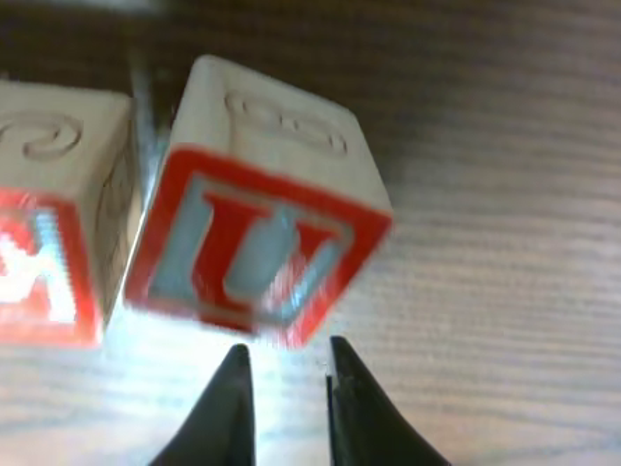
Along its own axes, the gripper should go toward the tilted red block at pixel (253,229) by 0 cm left and 4 cm up.
